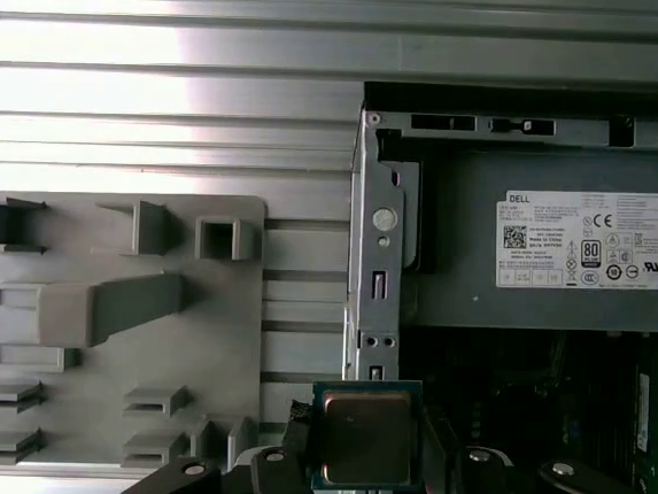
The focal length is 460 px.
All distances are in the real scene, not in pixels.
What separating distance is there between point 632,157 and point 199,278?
28.9 centimetres

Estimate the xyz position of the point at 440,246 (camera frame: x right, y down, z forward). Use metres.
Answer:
(0.049, 0.000, 0.197)

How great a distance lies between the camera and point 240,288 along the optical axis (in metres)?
0.351

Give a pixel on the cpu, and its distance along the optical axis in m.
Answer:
[368, 435], 0.150 m

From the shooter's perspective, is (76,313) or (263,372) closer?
(76,313)

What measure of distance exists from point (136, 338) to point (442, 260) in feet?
0.853

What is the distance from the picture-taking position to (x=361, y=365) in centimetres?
18.2

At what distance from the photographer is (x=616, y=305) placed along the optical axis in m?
0.196

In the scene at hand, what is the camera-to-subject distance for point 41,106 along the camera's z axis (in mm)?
364

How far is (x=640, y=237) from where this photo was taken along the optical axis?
0.642 ft

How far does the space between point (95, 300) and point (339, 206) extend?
193mm

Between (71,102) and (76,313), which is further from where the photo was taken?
(71,102)

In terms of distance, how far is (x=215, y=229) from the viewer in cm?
33.0

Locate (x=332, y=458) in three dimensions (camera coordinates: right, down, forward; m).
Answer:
(0.001, 0.070, 0.151)

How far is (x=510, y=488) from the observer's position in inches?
3.88

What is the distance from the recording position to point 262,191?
35.9 centimetres

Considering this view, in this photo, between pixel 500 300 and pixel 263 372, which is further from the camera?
pixel 263 372

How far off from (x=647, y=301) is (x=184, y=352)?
30.2 cm
